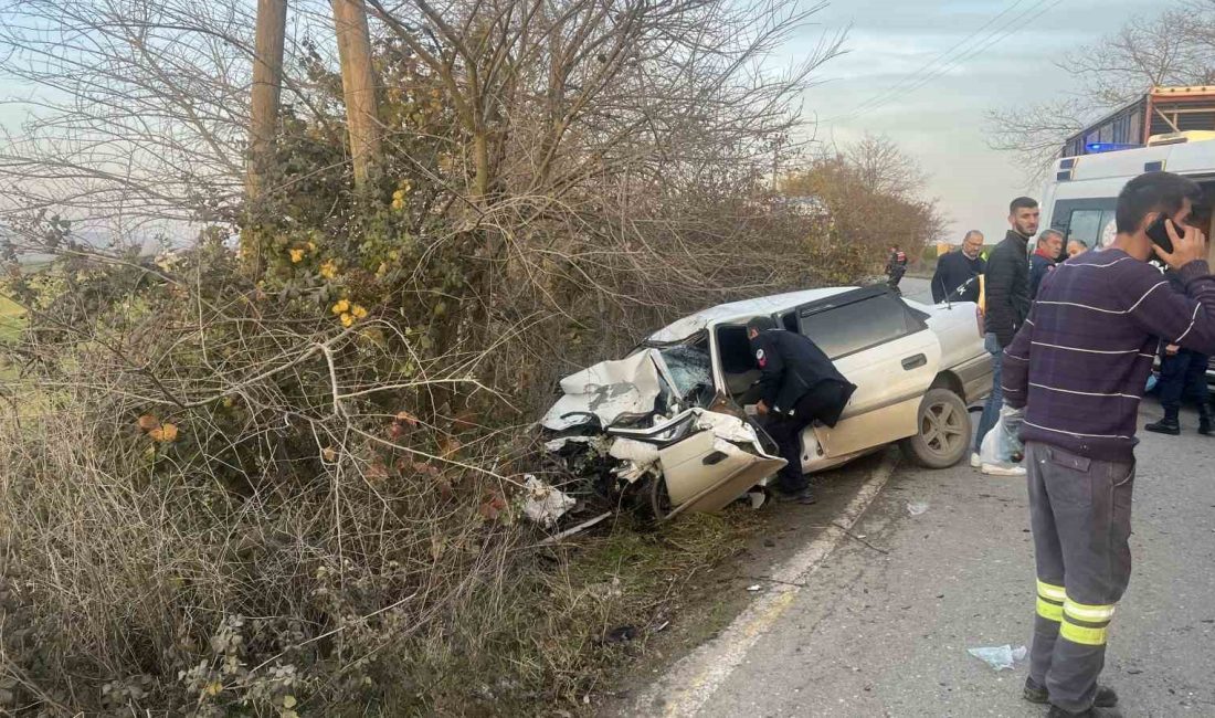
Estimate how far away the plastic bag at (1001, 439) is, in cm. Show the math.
Edge pixels: (1003, 404), (1003, 466)
Actual span: about 32.7 cm
Span in the image = 466 - 404 = 62 px
Focal length: about 830 px
Distance from the camera = focal length * actual span / span in the image = 830 * 32.7 / 62 = 437.8 cm
